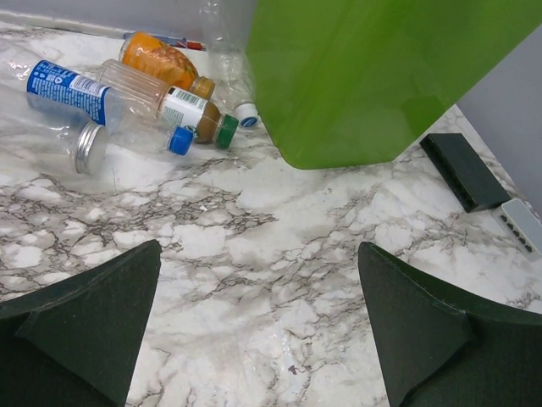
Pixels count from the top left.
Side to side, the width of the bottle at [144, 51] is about 4 cm.
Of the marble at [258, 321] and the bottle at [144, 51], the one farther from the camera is the bottle.
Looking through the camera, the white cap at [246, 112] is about 46 cm away.
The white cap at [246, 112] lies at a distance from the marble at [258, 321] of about 28 cm.
